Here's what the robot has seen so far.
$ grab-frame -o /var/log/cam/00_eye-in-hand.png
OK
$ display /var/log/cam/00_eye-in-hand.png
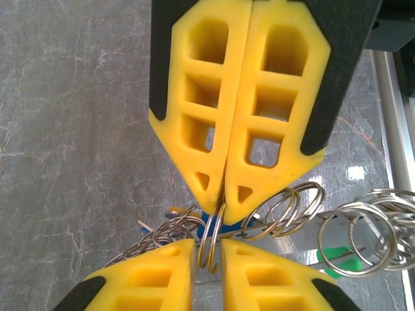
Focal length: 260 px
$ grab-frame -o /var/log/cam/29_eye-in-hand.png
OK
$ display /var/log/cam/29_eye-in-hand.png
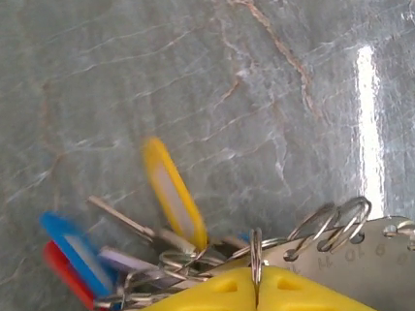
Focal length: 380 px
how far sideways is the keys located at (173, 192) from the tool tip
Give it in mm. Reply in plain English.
Roughly 33 mm to the left for the keys located at (173, 192).
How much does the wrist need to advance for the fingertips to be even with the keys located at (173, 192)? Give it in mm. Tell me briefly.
61 mm.
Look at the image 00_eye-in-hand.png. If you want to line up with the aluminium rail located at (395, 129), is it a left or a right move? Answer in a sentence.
I'm going with right.
